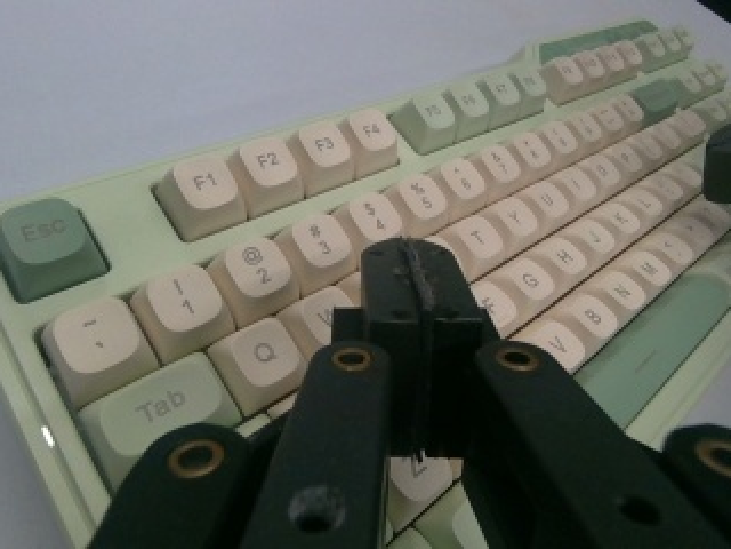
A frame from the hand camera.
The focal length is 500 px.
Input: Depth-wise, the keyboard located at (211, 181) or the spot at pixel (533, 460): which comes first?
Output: the spot at pixel (533, 460)
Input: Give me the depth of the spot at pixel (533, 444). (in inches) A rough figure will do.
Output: roughly 2 in
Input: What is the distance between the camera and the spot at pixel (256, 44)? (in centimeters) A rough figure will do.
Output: roughly 23 cm
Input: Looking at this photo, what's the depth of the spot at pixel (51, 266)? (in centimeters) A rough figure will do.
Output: roughly 10 cm
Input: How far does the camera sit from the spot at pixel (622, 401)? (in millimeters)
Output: roughly 135 mm
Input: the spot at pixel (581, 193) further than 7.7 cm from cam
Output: yep
